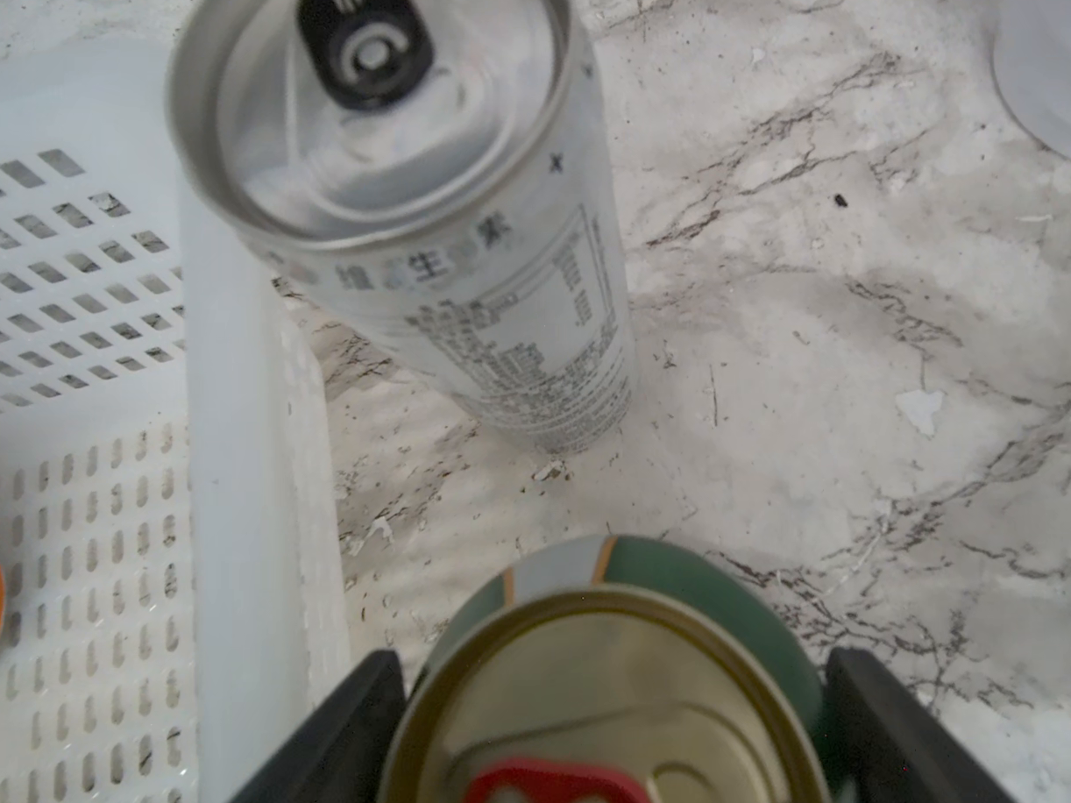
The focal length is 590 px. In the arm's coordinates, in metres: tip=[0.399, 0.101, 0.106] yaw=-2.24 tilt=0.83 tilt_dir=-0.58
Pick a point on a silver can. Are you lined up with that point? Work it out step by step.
Silver can: at (389, 93)
Where the gripper would land if lowered vertically: (604, 691)
Offset right in the picture ≈ -0.023 m
Offset up in the picture ≈ 0.070 m
Picture right, in the arm's axes = (cos(yaw), sin(yaw)) = (cos(-2.24), sin(-2.24)) = (-0.620, -0.784)
Picture up, in the arm's axes = (-sin(yaw), cos(yaw)) = (0.784, -0.620)
Move = offset right × picture right + offset up × picture up = -0.023 × (-0.620, -0.784) + 0.070 × (0.784, -0.620) = (0.069, -0.025) m
Goal = tip + move = (0.399, 0.101) + (0.069, -0.025) = (0.468, 0.076) m
Distance to move = √(0.069² + (-0.025)²) = 0.073 m
Lined up (within 0.02 m)? 0.073 ≥ 0.02, so no
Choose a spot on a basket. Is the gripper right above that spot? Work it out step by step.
Basket: at (21, 374)
Where the gripper would land if lowered vertically: (604, 691)
Offset right in the picture ≈ -0.204 m
Offset up in the picture ≈ 0.077 m
Picture right, in the arm's axes = (cos(yaw), sin(yaw)) = (cos(-2.24), sin(-2.24)) = (-0.620, -0.784)
Picture up, in the arm's axes = (-sin(yaw), cos(yaw)) = (0.784, -0.620)
Move = offset right × picture right + offset up × picture up = -0.204 × (-0.620, -0.784) + 0.077 × (0.784, -0.620) = (0.187, 0.112) m
Goal = tip + move = (0.399, 0.101) + (0.187, 0.112) = (0.586, 0.213) m
Distance to move = √(0.187² + 0.112²) = 0.218 m
Lined up (within 0.02 m)? 0.218 ≥ 0.02, so no
